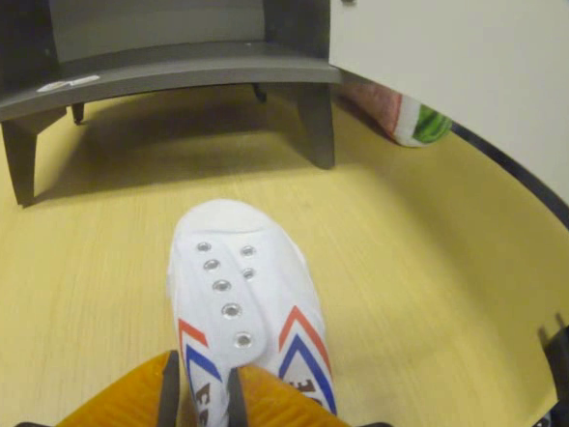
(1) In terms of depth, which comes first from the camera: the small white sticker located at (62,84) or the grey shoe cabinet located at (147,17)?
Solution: The small white sticker
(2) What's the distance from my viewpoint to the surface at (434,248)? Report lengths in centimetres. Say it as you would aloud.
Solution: Twenty-eight centimetres
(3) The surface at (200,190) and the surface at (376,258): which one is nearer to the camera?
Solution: The surface at (376,258)
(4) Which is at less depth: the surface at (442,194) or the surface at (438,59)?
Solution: The surface at (438,59)
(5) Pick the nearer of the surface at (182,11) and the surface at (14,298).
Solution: The surface at (14,298)
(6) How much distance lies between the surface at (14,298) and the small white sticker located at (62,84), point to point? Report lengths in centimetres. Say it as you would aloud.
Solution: Twenty-two centimetres
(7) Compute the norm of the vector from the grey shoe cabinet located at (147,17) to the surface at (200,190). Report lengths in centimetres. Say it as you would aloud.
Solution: Thirty-six centimetres
